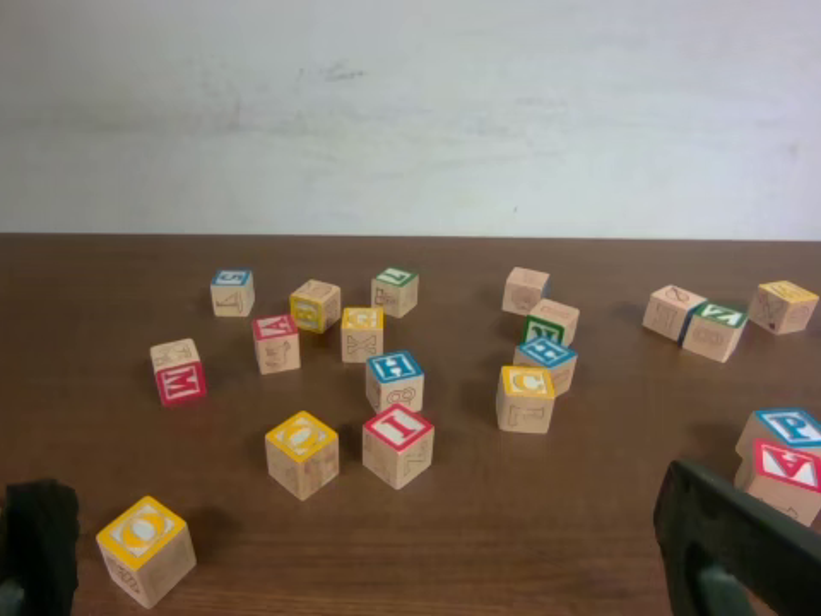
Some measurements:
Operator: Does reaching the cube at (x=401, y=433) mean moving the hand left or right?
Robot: Right for the cube at (x=401, y=433).
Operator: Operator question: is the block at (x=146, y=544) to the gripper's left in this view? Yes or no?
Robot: yes
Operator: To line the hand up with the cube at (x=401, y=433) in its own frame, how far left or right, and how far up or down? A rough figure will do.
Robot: To line the gripper up with the cube at (x=401, y=433) in its own frame, it should move 3 centimetres to the right and 13 centimetres down.
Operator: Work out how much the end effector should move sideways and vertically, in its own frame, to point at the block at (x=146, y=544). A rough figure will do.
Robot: The gripper should go 9 centimetres to the left and 13 centimetres down.
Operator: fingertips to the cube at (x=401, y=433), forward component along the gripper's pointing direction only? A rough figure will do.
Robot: That'd be 18 centimetres.
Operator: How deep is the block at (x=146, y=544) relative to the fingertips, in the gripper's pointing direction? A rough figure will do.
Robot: I'd say 11 centimetres.
